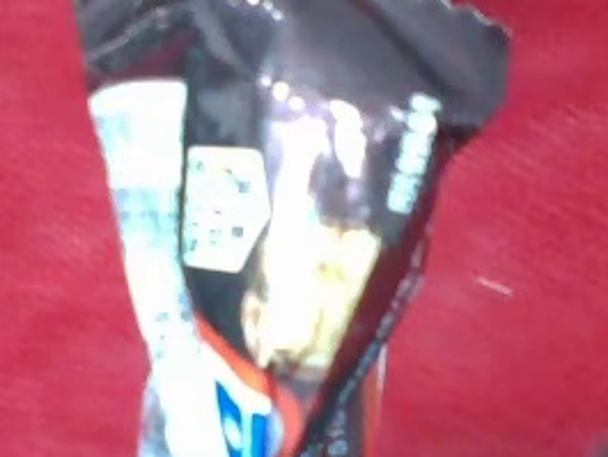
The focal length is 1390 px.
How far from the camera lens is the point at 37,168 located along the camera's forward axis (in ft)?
0.991

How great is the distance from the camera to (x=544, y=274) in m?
0.303

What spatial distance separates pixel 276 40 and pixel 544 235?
0.192 metres

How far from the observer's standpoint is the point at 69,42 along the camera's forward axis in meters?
0.299

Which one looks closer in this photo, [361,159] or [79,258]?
[361,159]

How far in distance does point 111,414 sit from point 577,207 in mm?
110

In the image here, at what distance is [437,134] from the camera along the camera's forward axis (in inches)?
4.68

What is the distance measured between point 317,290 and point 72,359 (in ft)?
0.660

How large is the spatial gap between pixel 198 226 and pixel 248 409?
0.016 m

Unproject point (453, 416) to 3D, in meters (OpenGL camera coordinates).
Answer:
(0.032, -0.041, -0.306)

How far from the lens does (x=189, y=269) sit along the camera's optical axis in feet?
0.380

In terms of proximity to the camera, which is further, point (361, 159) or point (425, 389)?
point (425, 389)

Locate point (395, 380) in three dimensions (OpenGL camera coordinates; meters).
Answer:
(0.020, -0.033, -0.305)

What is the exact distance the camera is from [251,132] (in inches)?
4.57

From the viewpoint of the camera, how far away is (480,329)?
11.97 inches

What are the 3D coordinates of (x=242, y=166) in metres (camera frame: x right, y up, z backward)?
(-0.005, 0.005, -0.116)

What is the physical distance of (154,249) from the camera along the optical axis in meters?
0.119

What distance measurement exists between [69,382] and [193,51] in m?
0.198

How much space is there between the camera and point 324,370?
0.113 meters

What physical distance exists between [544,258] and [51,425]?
11.4 centimetres

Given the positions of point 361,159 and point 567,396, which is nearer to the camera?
point 361,159
